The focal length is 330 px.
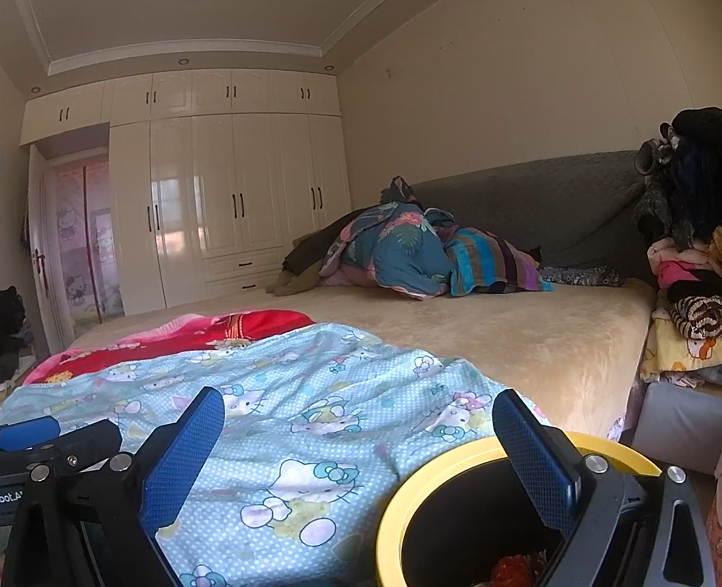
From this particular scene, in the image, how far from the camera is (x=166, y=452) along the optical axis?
78 mm

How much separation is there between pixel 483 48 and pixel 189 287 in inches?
118.88

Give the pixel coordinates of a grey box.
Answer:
[681, 421]

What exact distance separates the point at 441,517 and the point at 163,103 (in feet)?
11.154

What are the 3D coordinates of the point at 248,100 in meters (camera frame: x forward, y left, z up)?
(2.740, 1.096, 1.907)

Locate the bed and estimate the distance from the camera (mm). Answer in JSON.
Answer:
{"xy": [550, 335], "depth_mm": 675}

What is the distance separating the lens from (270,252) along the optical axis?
304.0 centimetres

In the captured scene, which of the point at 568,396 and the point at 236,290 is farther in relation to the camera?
the point at 236,290

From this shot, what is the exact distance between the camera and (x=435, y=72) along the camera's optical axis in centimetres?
213.8

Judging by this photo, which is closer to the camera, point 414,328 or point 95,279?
point 414,328

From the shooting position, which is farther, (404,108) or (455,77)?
(404,108)

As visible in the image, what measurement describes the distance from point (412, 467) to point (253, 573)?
190 millimetres

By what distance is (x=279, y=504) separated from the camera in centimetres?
27.1

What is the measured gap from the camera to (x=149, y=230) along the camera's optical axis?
2.410 metres

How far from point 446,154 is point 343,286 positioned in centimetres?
131.2

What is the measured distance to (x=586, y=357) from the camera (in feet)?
1.797

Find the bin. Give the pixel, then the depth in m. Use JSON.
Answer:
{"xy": [475, 529], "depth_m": 0.238}

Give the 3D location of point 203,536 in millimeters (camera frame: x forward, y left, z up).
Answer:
(217, 143, -220)

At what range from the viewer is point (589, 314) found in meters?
0.766

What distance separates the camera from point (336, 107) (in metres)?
3.256
